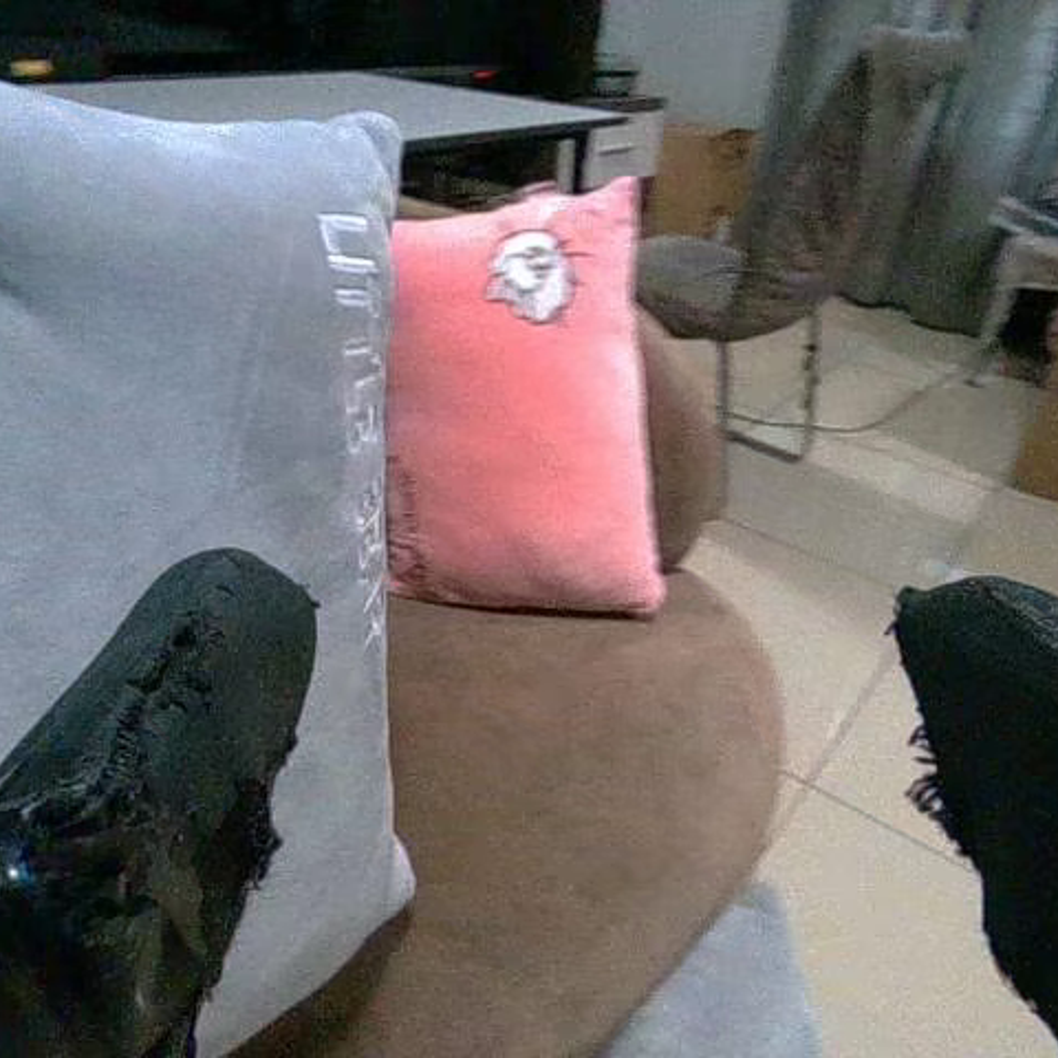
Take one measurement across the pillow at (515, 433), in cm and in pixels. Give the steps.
Actual size: about 34.3 cm
Opposite edges: (500, 210), (528, 606)
Apparent size = sqrt((528 - 500)^2 + (606 - 210)^2) = 397 px
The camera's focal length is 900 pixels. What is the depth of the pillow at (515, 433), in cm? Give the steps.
Distance = focal length * actual size / apparent size = 900 * 34.3 / 397 = 77.8 cm
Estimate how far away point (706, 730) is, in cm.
72.5
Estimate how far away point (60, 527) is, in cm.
27.3
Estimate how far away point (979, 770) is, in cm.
8.5
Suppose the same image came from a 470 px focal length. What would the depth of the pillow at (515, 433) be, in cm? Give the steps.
Distance = focal length * actual size / apparent size = 470 * 34.3 / 397 = 40.6 cm
